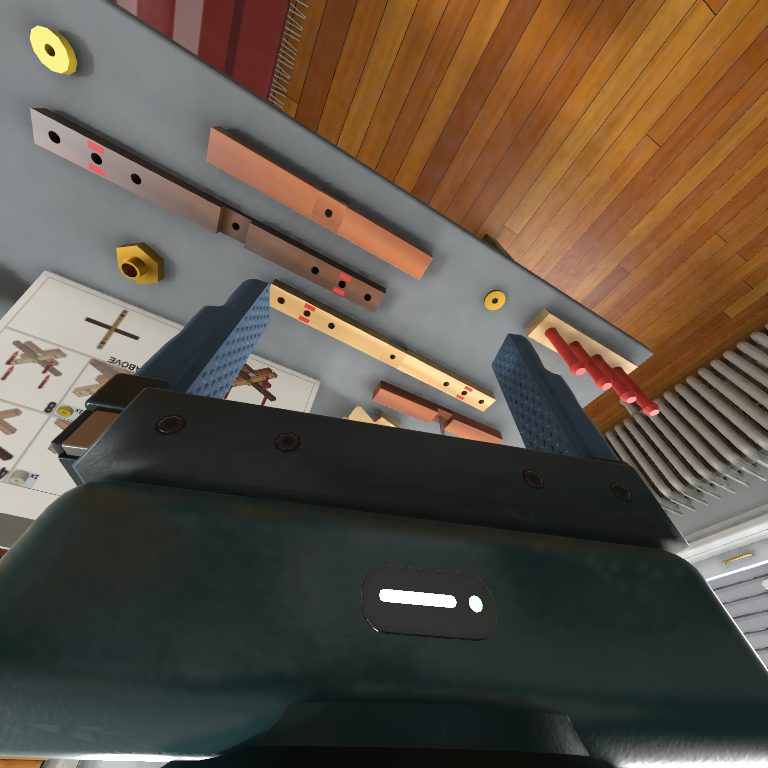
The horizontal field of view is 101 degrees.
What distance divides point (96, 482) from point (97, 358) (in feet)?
1.78

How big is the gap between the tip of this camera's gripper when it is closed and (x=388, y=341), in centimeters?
36.1

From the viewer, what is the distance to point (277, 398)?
1.754ft

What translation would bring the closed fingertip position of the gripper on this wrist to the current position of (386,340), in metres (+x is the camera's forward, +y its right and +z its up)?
(0.358, 0.001, 0.043)

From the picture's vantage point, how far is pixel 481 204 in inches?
41.44

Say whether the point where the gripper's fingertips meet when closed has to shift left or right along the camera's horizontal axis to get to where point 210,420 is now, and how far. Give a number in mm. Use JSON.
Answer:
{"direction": "left", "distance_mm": 35}

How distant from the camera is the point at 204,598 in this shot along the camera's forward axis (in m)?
0.04

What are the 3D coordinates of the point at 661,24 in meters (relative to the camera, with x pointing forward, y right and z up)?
(0.794, 0.696, 0.902)

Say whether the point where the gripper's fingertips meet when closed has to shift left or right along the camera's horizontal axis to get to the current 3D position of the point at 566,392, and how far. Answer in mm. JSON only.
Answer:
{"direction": "right", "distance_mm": 66}

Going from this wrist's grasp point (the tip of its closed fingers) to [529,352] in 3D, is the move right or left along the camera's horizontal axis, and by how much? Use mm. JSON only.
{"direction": "right", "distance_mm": 61}

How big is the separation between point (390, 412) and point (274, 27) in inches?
40.22

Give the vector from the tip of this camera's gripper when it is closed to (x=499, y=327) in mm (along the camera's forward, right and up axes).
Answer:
(352, 181, 63)

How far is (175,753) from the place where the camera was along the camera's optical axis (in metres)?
0.03

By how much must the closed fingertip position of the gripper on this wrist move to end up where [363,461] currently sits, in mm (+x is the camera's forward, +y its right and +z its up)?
(-90, -7, -42)

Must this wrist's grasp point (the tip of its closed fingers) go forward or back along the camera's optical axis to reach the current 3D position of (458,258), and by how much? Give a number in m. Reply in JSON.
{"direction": "forward", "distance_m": 0.286}

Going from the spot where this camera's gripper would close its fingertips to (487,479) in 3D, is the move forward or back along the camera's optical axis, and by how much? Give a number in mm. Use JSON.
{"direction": "back", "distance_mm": 87}

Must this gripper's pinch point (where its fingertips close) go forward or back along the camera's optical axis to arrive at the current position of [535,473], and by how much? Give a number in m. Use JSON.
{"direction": "back", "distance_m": 0.083}

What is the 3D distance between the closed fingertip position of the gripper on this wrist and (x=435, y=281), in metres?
0.34

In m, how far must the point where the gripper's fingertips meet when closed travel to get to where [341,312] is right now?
0.36

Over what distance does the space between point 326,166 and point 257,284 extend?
0.32 meters
